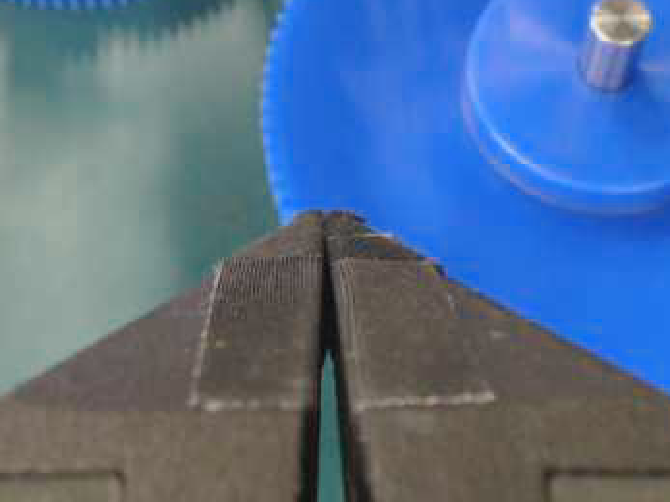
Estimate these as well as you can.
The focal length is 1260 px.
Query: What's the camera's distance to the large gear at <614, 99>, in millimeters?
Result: Close to 260 millimeters.
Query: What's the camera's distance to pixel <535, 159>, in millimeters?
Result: Close to 255 millimeters.
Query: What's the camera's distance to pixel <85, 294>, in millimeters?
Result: Close to 315 millimeters.
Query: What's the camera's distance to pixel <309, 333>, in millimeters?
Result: Close to 118 millimeters.
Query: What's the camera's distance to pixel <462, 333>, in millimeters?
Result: Close to 110 millimeters.
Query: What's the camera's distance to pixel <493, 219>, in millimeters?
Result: Close to 260 millimeters.
